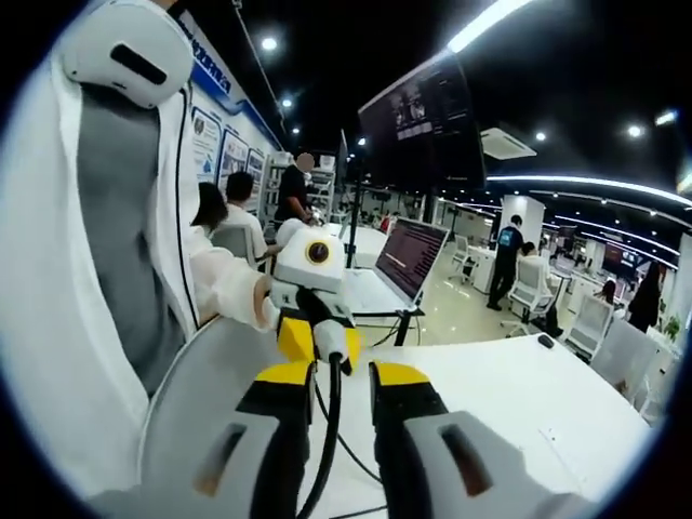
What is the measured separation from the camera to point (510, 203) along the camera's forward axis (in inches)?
190.78

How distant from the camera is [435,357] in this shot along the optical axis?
0.640 meters

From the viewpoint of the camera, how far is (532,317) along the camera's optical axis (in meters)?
2.402

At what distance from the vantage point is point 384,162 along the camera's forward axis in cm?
80.0

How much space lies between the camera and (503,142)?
2421mm

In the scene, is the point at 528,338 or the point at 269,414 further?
the point at 528,338

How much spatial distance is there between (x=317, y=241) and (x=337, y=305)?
71 mm

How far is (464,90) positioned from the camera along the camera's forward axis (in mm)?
344

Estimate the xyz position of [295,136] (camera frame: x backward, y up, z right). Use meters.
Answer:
(-4.692, 2.904, -1.163)

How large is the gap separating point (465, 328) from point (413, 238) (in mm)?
2340

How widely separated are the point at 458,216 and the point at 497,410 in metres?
5.950

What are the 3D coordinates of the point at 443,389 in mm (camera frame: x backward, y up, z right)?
(-493, -341, 260)

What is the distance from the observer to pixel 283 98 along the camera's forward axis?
10.236 feet

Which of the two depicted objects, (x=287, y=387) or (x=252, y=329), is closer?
(x=287, y=387)

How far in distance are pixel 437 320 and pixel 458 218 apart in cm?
387.9

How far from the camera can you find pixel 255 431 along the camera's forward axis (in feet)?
0.166

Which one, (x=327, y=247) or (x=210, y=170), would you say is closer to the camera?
(x=327, y=247)

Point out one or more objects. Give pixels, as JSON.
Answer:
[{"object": "cable", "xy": [331, 411]}]
